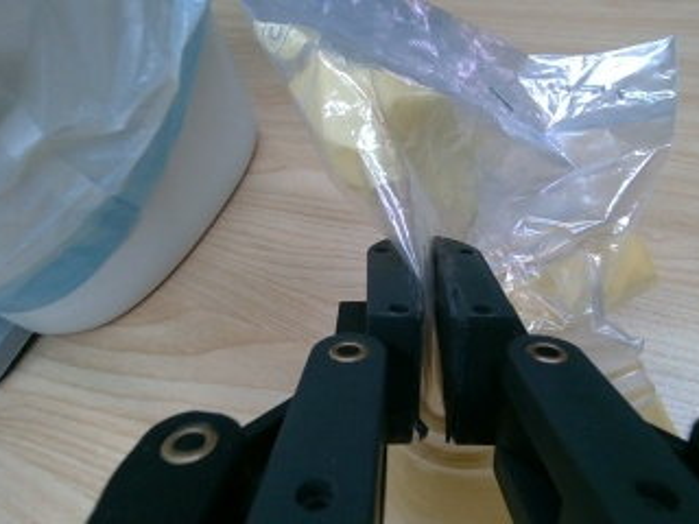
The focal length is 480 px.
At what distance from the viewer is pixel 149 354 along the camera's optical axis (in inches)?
8.68

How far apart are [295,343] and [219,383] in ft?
0.116

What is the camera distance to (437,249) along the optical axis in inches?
4.20

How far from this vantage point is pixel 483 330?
0.248ft

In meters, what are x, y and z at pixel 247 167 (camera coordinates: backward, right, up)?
(-0.279, -0.058, 0.055)

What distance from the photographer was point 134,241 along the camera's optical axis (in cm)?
21.5

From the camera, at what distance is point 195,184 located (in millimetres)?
236

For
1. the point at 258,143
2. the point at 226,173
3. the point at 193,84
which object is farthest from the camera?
the point at 258,143

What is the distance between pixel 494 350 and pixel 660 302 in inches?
5.64

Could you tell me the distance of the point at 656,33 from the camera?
0.276 m

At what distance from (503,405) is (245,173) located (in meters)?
0.233

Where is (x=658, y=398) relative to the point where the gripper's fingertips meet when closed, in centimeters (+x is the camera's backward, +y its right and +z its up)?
(-4.7, 9.2, -4.2)

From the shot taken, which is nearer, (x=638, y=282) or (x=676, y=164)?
(x=638, y=282)

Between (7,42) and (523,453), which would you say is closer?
(523,453)

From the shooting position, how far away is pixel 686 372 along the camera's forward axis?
162 mm

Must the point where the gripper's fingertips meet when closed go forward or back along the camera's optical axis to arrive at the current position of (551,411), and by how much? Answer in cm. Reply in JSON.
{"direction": "back", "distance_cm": 5.4}

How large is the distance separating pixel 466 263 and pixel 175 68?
0.478 ft

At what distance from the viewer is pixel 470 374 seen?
0.255 feet

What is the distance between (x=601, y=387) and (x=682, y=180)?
0.657 ft

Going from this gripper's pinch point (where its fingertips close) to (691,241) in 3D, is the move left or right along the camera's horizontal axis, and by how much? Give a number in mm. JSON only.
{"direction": "right", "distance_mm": 129}

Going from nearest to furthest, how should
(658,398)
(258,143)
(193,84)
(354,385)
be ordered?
(354,385), (658,398), (193,84), (258,143)

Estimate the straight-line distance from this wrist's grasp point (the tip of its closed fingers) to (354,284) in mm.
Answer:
107

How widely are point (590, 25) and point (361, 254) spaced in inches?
8.74

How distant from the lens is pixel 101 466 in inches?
7.64

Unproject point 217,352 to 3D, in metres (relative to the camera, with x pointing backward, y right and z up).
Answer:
(-0.213, -0.058, -0.040)

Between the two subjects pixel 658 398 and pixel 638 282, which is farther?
pixel 638 282

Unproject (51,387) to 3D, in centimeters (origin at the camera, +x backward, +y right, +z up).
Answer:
(-22.2, -13.4, -5.7)
